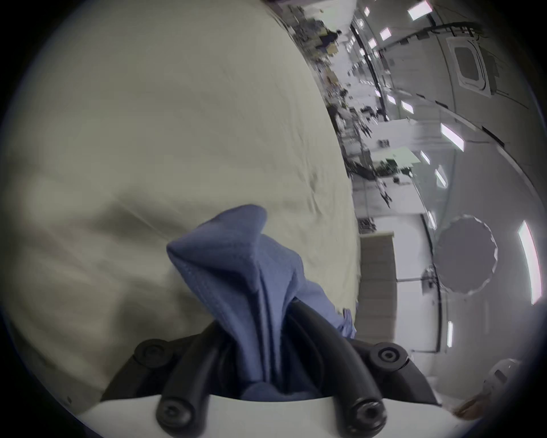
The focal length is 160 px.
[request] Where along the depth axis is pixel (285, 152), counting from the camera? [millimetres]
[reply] About 218 mm.
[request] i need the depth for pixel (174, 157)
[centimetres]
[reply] Its depth is about 8.5 cm.
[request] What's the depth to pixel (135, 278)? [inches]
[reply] It's roughly 2.5 in from the lens.
